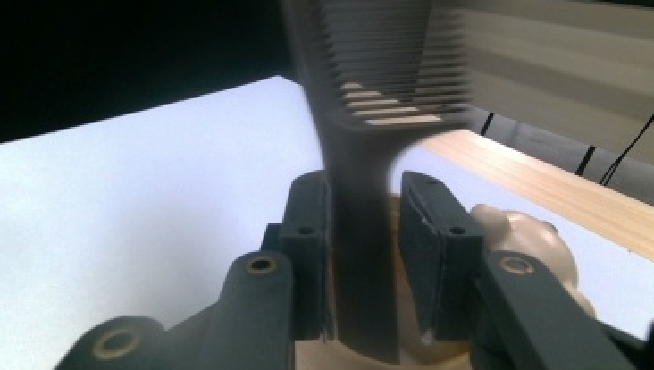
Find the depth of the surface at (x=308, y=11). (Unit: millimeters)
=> 87
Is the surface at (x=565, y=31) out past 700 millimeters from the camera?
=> yes
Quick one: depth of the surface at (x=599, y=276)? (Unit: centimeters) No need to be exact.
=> 21
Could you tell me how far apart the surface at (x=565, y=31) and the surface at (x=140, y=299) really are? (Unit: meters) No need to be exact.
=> 1.37
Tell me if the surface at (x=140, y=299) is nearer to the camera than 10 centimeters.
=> no
